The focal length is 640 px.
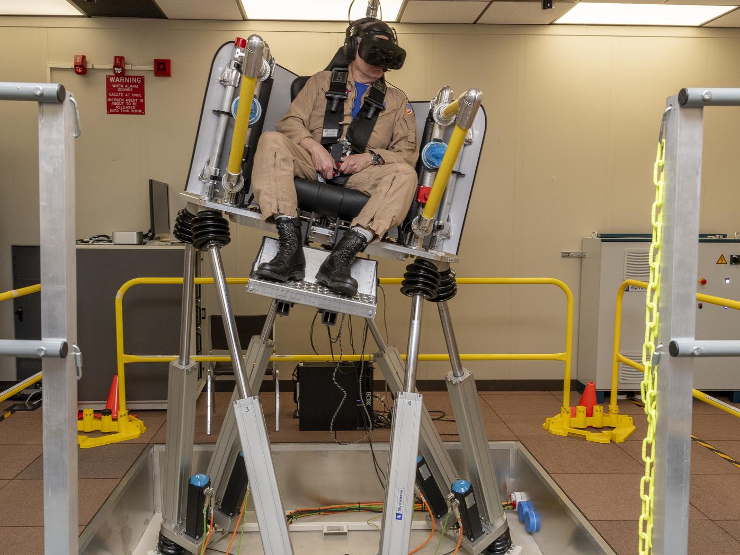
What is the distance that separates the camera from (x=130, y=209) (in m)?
5.20

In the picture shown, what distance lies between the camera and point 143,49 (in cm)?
512

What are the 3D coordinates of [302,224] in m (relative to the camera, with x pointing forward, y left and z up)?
(2.89, 0.31, 0.24)

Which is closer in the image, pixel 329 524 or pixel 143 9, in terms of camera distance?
pixel 329 524

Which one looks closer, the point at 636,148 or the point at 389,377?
the point at 389,377

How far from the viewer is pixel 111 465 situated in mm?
3547

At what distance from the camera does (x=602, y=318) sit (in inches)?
206

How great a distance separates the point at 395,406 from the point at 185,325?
117 cm

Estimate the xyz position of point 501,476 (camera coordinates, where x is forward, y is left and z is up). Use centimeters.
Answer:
(413, -84, -128)

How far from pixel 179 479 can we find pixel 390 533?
131cm

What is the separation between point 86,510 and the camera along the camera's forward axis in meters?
2.97

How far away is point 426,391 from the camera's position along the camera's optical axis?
5.45m

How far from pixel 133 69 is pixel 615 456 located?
4515mm

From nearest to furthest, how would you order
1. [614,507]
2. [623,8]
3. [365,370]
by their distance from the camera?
[614,507] → [365,370] → [623,8]

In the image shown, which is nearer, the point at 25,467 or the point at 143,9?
the point at 25,467

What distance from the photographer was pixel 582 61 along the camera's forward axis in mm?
5481

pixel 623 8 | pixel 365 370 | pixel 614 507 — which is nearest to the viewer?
pixel 614 507

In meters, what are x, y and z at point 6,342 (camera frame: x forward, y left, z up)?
(1.20, 0.70, -0.13)

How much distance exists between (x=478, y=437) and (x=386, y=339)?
2286 millimetres

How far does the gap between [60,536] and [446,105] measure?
91.9 inches

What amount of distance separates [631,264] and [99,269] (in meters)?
4.03

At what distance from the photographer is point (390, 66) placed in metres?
2.98

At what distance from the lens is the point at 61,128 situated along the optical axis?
1.22 m
